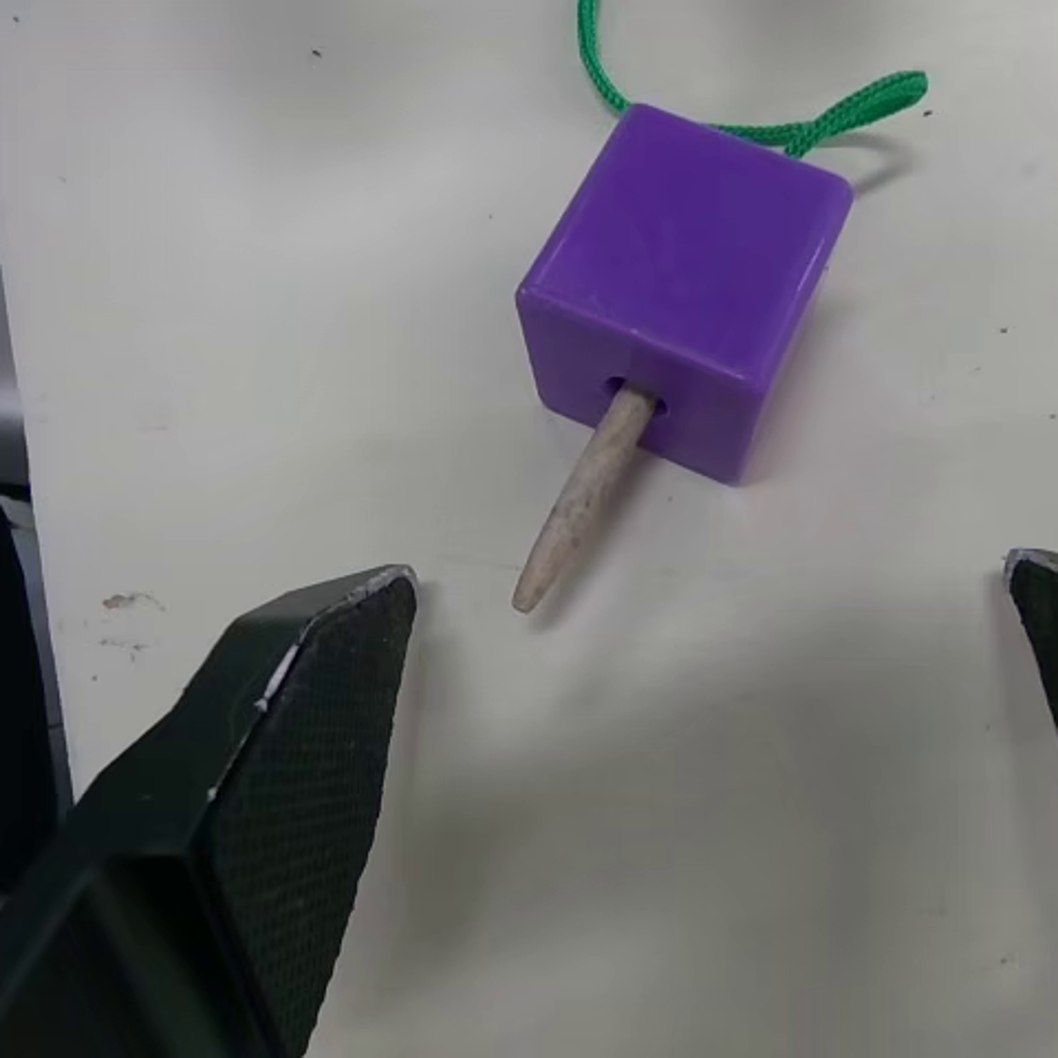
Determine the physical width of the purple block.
28 millimetres
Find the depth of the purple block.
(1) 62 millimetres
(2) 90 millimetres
2
